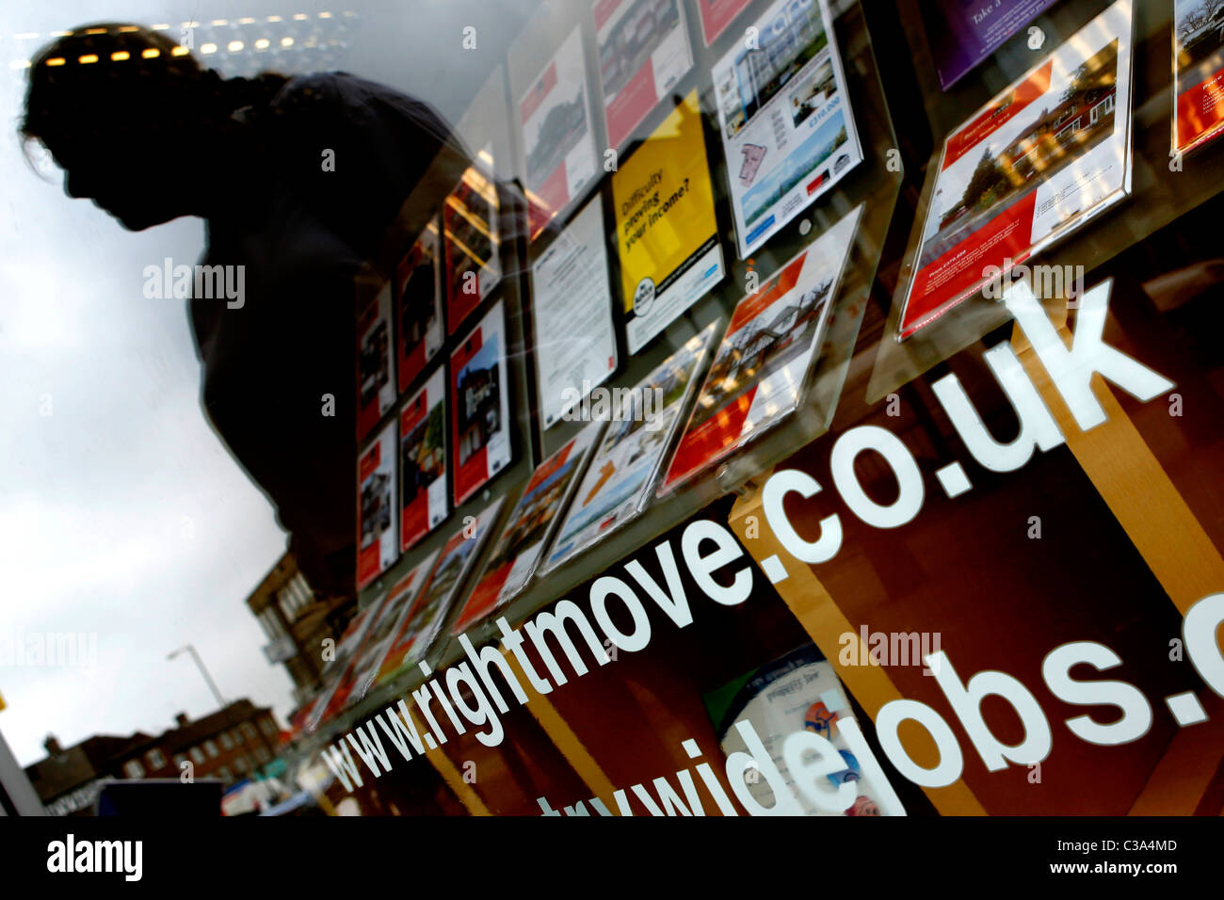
* **the yellow poster at <666, 225> len:** 11 inches
* **the brochure at <764, 355> longest visible dimension:** 12 inches
* **the brochure at <764, 355> camera distance:** 41 inches
